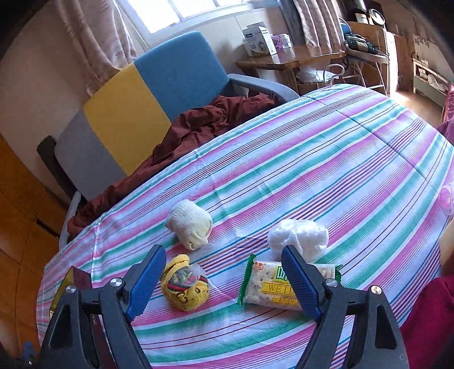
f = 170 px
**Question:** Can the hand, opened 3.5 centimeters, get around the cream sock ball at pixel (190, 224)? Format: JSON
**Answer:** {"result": false}

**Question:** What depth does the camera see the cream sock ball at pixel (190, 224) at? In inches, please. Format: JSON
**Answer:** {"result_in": 9}

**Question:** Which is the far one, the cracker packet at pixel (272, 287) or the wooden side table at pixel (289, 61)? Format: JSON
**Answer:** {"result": "wooden side table"}

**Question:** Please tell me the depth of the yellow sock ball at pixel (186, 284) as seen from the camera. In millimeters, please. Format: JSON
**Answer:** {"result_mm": 172}

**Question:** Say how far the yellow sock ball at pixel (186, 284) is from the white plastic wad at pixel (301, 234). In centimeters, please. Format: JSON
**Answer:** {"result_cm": 13}

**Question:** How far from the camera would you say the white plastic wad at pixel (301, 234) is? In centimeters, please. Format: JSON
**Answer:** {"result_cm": 17}

